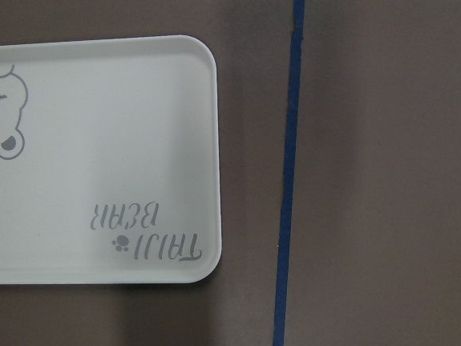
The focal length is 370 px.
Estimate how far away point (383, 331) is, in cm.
33.4
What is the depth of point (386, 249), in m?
0.33
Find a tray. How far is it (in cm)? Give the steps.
Location: (93, 168)
Edges: (91, 41), (94, 283)
Apparent span = sqrt((94 - 91)^2 + (283 - 41)^2) = 242 px
Actual span ≈ 22.5 cm
Depth = focal length * actual span / apparent span = 370 * 22.5 / 242 = 34.4 cm
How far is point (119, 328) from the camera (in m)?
0.35
